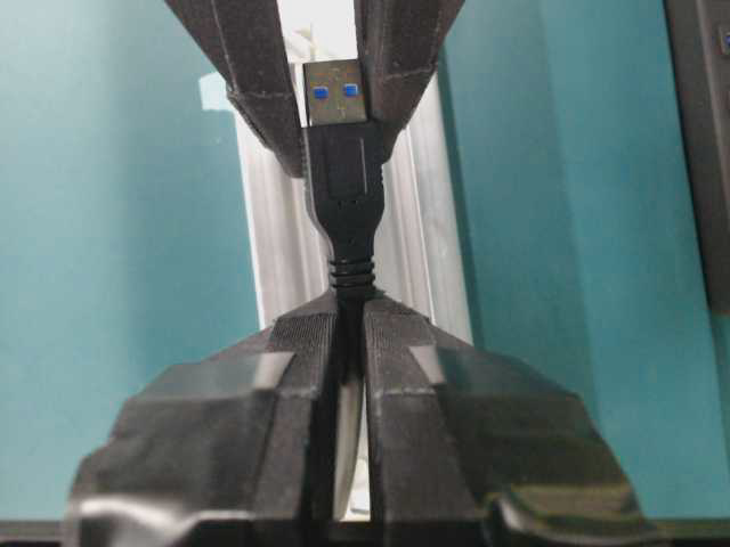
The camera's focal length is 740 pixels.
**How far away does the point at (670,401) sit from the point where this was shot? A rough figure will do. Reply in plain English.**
Relative to the camera, the point at (670,401) sits at a depth of 244 mm.

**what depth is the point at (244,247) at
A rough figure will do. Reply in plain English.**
The point at (244,247) appears at a camera distance of 237 mm.

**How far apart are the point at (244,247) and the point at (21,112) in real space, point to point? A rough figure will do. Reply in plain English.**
The point at (244,247) and the point at (21,112) are 83 mm apart.

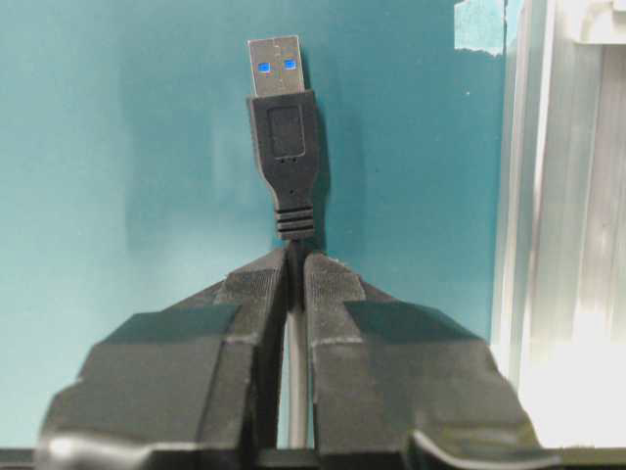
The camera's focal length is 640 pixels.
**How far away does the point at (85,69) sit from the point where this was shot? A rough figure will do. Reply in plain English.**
Relative to the camera, the point at (85,69) sits at a depth of 148 mm.

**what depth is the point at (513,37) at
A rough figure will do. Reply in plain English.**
The point at (513,37) appears at a camera distance of 142 mm.

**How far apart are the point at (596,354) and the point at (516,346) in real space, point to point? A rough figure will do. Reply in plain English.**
The point at (596,354) and the point at (516,346) are 18 mm apart.

